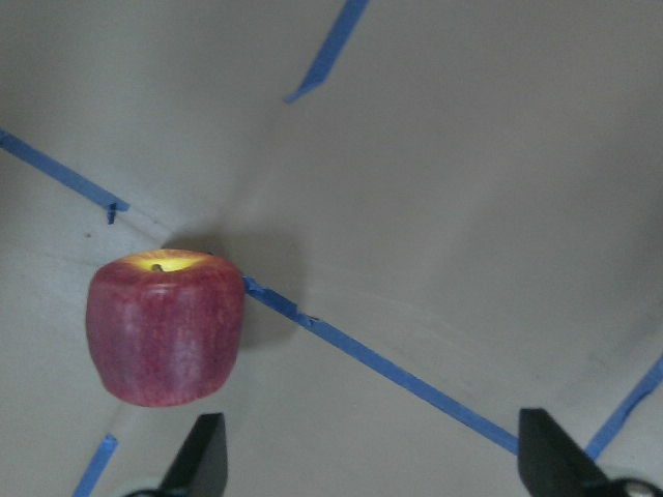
Tell me the distance from the viewpoint to the point at (402,338). Round it.
27 centimeters
How far away from the viewer does the point at (171,50) sit? Round it.
25 centimeters
How far into the scene is the point at (436,415), counting from the camera? Round it.
28 centimeters
